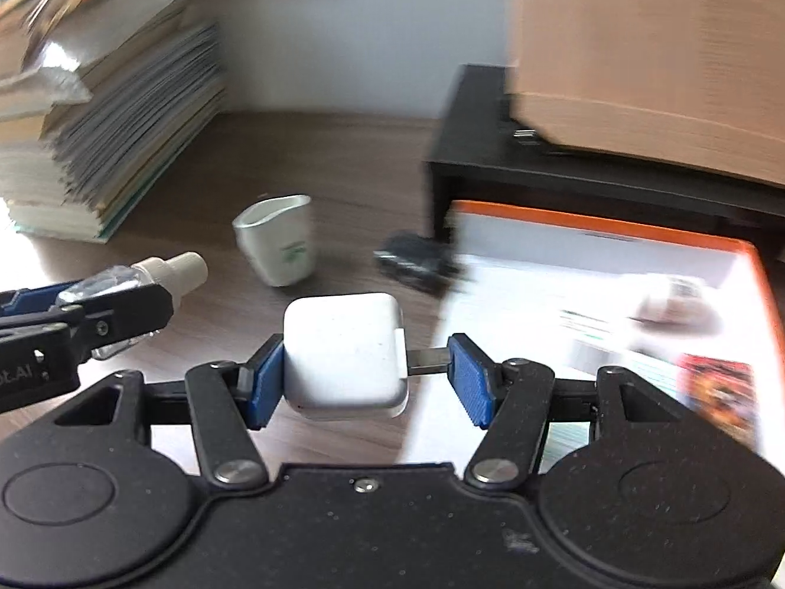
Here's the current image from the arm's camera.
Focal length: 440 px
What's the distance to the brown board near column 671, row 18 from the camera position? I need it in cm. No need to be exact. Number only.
24
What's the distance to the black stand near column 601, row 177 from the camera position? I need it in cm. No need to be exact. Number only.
26
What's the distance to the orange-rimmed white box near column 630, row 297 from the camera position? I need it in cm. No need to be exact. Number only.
25
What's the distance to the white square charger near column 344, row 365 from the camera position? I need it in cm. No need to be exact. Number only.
12
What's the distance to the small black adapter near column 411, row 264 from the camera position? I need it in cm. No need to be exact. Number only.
30
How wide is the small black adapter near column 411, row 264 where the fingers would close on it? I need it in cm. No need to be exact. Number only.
4
